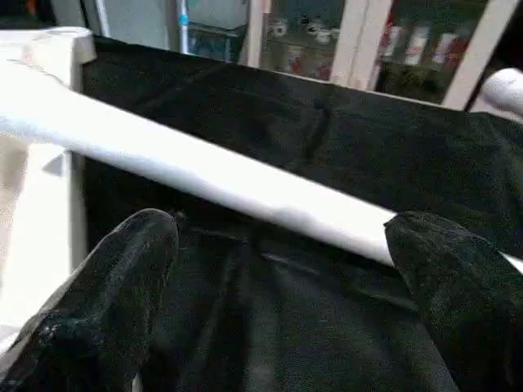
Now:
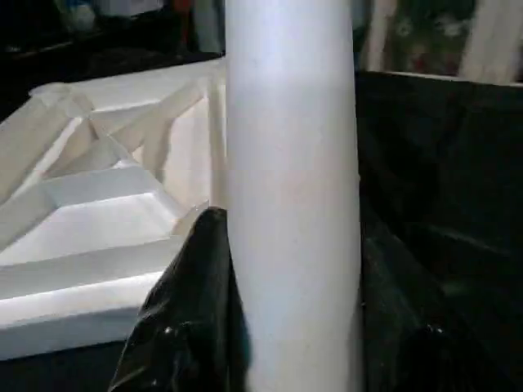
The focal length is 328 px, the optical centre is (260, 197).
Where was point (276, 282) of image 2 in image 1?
out of view
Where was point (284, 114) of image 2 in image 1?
out of view
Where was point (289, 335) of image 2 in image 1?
out of view
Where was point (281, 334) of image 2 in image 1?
out of view
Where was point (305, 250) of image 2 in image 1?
out of view
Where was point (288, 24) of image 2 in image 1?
out of view
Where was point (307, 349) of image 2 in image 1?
out of view
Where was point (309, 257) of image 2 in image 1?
out of view
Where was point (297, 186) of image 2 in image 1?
out of view
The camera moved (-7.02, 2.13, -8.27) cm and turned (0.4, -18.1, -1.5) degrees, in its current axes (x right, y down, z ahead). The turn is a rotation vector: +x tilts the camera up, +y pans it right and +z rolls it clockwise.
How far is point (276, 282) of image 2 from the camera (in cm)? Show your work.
Same point in image 1: out of view, so can't triangulate
Depth ~ 7.8 cm
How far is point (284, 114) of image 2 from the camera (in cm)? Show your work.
Same point in image 1: out of view, so can't triangulate
Depth ~ 8.1 cm
